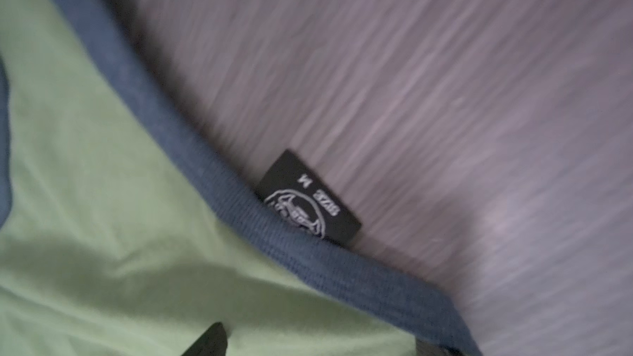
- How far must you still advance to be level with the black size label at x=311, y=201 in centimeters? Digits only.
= 1.6
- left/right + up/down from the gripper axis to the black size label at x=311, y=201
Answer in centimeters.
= left: 0.8, up: 4.7
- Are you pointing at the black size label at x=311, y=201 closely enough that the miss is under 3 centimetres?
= No
